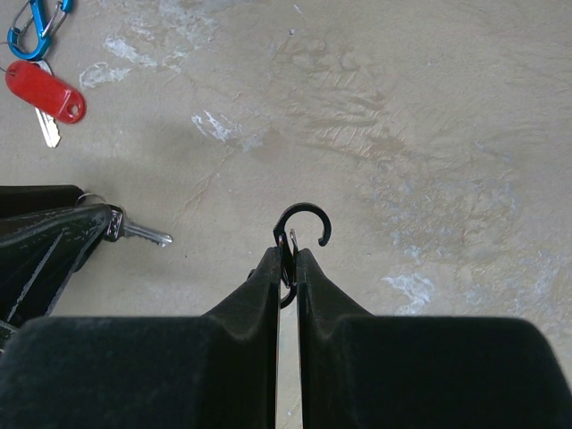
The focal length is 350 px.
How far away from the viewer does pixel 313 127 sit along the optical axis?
210 millimetres

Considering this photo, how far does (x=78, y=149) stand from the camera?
22.0cm

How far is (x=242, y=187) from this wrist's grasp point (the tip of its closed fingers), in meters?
0.08

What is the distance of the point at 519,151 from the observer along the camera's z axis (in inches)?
8.10

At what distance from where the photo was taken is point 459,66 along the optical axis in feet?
0.66

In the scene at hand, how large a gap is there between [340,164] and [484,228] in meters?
0.10

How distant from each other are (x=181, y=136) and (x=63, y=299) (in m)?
0.14

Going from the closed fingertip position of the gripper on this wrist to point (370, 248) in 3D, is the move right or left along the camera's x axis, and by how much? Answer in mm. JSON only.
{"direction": "right", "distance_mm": 50}

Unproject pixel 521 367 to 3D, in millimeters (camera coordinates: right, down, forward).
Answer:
(21, 13, 31)

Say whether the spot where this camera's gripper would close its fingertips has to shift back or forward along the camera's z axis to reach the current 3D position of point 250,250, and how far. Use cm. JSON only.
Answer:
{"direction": "forward", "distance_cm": 7.4}

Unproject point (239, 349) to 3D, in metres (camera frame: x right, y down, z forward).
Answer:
(-0.007, 0.016, 0.044)

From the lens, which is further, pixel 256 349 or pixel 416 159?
pixel 416 159

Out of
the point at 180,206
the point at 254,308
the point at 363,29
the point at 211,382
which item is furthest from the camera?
the point at 180,206

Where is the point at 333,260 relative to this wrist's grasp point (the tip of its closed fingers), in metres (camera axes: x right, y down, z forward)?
(0.028, 0.010, 0.072)

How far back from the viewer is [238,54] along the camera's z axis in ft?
0.68

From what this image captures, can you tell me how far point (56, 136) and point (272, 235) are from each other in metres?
0.15

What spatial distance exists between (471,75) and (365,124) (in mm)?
66

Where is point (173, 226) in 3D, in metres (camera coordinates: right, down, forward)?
(-0.076, 0.005, 0.224)

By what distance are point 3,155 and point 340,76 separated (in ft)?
0.72

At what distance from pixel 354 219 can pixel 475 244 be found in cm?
7.7

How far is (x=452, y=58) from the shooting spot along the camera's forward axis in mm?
200

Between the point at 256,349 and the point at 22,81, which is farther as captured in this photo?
the point at 22,81

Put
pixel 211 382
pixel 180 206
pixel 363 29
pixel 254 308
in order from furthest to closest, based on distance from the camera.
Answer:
pixel 180 206
pixel 363 29
pixel 254 308
pixel 211 382

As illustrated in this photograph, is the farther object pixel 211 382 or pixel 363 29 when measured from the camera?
pixel 363 29

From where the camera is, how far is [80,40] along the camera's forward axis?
210 mm

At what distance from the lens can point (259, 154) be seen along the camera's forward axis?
0.21 metres

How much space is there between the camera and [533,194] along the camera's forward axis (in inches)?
8.23
